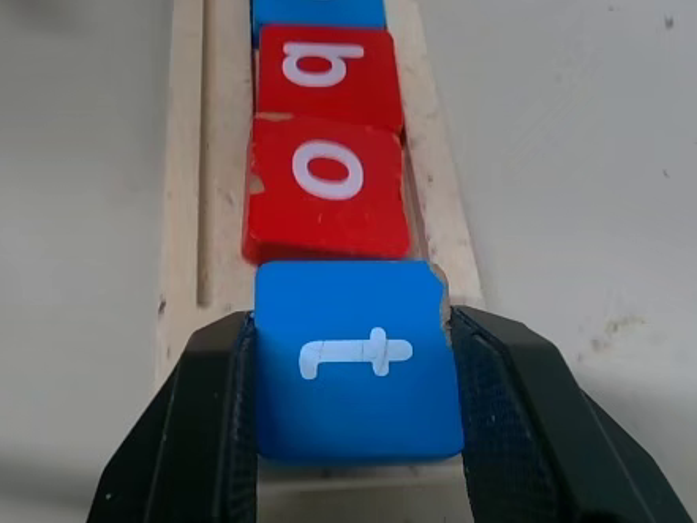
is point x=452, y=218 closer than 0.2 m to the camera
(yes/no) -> yes
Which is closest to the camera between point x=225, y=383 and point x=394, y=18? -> point x=225, y=383
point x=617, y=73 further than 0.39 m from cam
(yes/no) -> no
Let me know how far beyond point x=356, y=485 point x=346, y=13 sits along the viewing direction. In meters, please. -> 0.034
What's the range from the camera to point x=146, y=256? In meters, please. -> 0.118
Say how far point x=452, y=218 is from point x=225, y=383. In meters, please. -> 0.064
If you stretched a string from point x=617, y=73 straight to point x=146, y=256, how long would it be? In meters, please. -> 0.120
